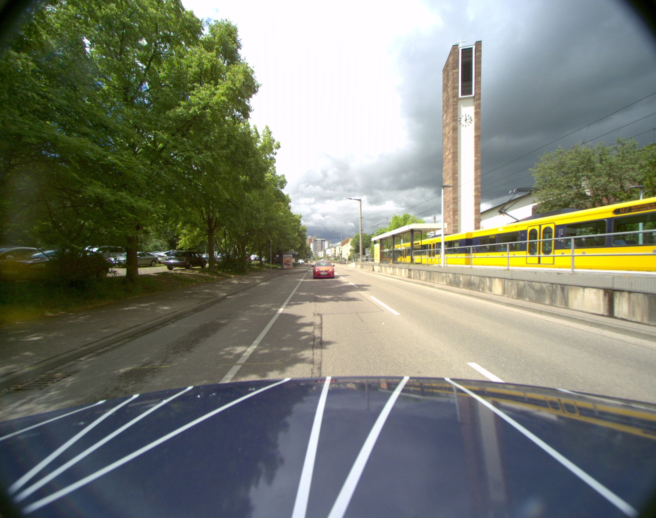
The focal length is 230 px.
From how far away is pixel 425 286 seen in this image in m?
11.5

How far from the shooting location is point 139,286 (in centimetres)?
1054

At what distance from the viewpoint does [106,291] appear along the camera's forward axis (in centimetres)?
934

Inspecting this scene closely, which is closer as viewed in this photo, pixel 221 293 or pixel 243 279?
pixel 221 293

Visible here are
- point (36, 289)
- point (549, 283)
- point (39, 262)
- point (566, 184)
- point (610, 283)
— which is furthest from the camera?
point (566, 184)

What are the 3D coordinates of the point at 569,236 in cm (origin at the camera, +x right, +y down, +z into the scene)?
(1121, -117, 1075)

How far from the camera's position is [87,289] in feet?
27.5

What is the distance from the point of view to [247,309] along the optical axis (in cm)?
814

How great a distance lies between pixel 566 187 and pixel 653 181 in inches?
158

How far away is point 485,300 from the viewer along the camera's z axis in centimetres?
771

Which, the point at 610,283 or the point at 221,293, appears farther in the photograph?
the point at 221,293

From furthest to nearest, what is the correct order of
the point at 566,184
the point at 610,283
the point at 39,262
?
1. the point at 566,184
2. the point at 39,262
3. the point at 610,283

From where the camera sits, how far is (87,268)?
865 centimetres

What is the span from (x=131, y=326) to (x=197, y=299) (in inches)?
151

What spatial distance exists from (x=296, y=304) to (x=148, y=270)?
17656mm

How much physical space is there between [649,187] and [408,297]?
17950 mm

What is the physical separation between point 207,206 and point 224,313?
27.4 ft

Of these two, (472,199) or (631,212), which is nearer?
(631,212)

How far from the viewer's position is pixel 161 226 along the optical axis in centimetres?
814

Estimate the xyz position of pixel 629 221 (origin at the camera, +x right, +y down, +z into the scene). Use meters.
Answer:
(13.20, -1.75, 10.14)

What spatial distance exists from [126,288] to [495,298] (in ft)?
48.0

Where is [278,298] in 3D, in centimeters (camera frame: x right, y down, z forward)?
(-227, 163, 1027)

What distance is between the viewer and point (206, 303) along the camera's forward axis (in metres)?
9.00
